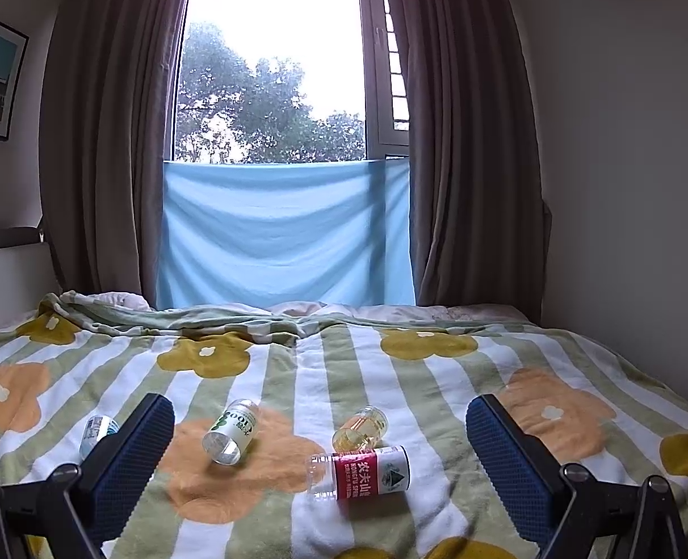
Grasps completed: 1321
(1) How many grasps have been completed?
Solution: 1321 grasps have been completed.
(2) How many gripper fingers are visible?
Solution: There are two gripper fingers visible.
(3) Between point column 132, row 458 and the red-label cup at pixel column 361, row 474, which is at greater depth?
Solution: the red-label cup at pixel column 361, row 474
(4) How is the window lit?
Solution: Bright and overexposed by daylight
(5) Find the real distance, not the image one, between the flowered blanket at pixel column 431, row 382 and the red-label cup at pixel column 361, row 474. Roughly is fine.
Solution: 34 cm
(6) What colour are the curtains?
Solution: The curtains are a dark greyish brown.
